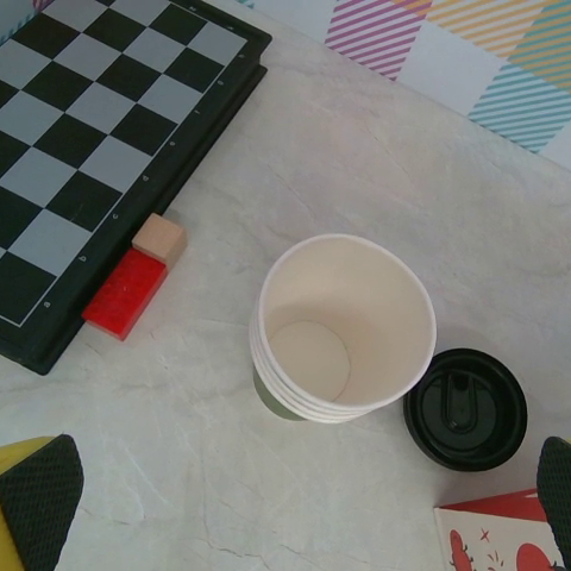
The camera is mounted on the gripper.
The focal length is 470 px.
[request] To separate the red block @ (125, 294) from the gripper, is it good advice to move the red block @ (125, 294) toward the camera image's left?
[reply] Yes
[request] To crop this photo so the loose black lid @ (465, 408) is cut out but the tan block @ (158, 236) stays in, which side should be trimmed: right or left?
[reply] Right
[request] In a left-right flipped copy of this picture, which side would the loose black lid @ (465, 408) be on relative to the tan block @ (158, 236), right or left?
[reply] Left
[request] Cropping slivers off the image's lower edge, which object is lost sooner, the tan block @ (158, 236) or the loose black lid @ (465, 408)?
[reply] The loose black lid
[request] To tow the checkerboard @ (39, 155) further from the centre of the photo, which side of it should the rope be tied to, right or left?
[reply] Left
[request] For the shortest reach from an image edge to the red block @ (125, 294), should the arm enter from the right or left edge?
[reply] Left
